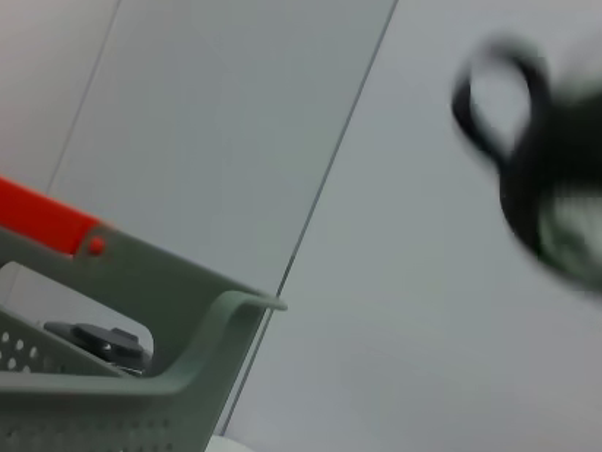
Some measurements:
Measured in 3D, the distance from pixel (x=306, y=0) to pixel (x=371, y=433) is 41 centimetres.
In this photo, of pixel (x=29, y=186) and pixel (x=173, y=168), the more distant one is pixel (x=173, y=168).
In camera coordinates, pixel (x=306, y=0) has a depth of 78 centimetres.
